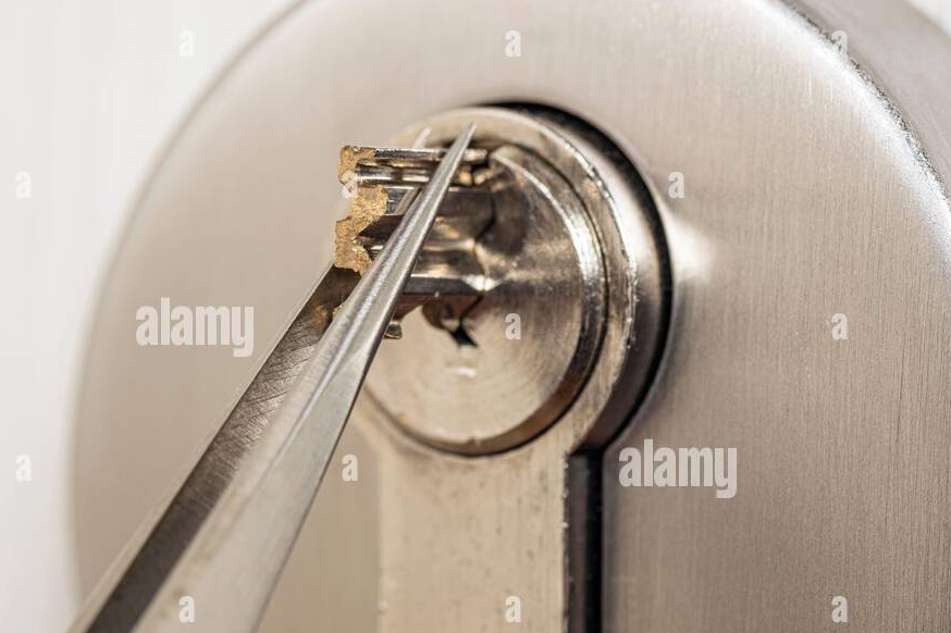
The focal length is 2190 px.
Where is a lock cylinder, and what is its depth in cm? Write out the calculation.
Location: (495, 273)
Edges: (465, 455), (523, 112)
Size in pixels = sqrt((523 - 465)^2 + (455 - 112)^2) = 348 px
True size ≈ 1.5 cm
Distance from the camera = focal length * true size / size in pixels = 2190 * 1.5 / 348 = 9.4 cm
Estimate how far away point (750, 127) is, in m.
0.092
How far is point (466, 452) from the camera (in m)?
0.097
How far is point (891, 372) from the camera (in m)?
0.089
